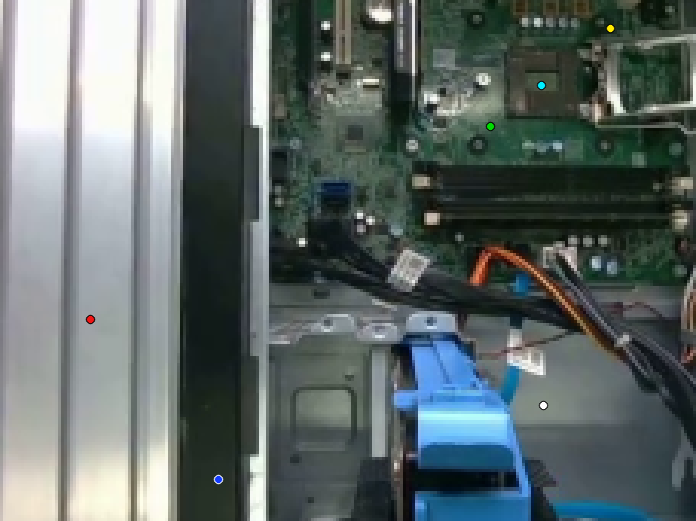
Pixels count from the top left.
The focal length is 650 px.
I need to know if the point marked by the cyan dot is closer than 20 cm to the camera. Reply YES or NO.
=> NO.
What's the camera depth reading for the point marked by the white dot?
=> The camera is 38.1 cm from the point marked by the white dot.
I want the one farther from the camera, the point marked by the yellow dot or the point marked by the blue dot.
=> That would be the point marked by the yellow dot.
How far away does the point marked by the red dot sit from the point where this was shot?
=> Roughly 38.8 cm.
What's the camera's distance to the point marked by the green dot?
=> The point marked by the green dot sits about 36.9 cm away.
